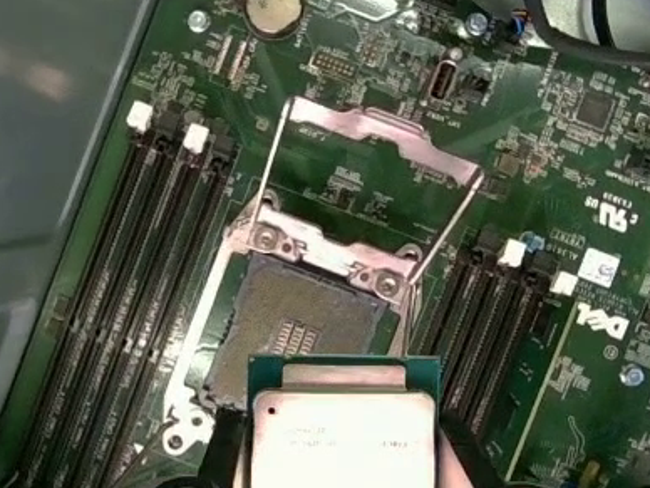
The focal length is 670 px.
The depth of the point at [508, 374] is 24.5 centimeters.
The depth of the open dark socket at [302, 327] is 24.5 centimeters.
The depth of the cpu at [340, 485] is 15.2 centimeters.
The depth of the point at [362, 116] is 23.8 centimeters.
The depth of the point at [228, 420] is 15.1 centimeters.
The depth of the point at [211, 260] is 24.3 centimeters.
